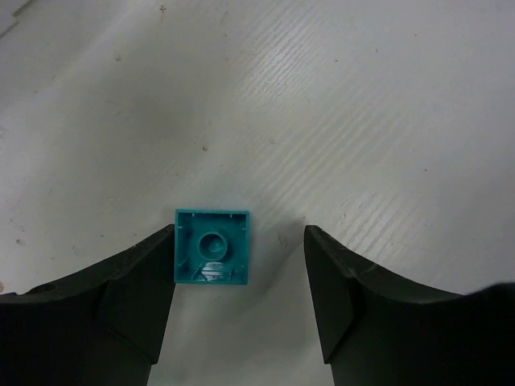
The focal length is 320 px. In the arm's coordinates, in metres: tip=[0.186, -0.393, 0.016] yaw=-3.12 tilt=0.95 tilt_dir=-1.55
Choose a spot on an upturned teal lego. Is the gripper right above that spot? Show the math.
Upturned teal lego: at (212, 247)
Going straight down, the gripper lands at: (246, 231)
Error right in the picture ≈ -0.015 m
Error up in the picture ≈ -0.007 m
Picture right, in the arm's axes = (cos(yaw), sin(yaw)) = (cos(-3.12), sin(-3.12)) = (-1.000, -0.022)
Picture up, in the arm's axes = (-sin(yaw), cos(yaw)) = (0.022, -1.000)
Move = error right × picture right + error up × picture up = -0.015 × (-1.000, -0.022) + (-0.007) × (0.022, -1.000) = (0.015, 0.007) m
Target = tip + move = (0.186, -0.393) + (0.015, 0.007) = (0.201, -0.386) m
Length of the move = √(0.015² + 0.007²) = 0.017 m
Lined up (within 0.02 m)? 0.017 < 0.02, so yes
